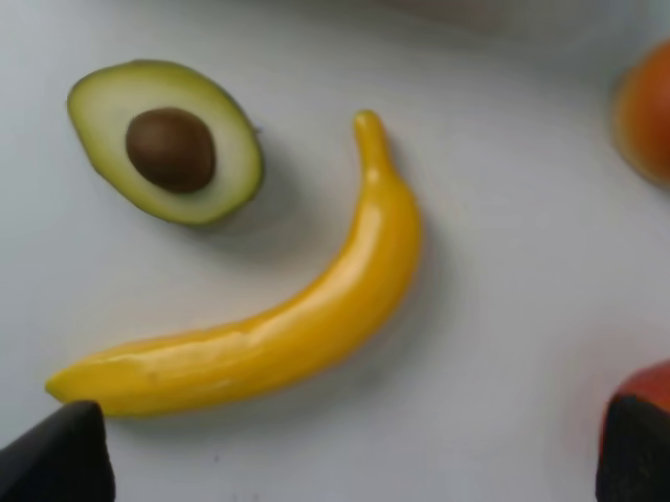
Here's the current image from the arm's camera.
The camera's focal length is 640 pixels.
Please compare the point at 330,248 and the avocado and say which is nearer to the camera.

avocado

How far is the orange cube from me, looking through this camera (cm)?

No orange cube visible

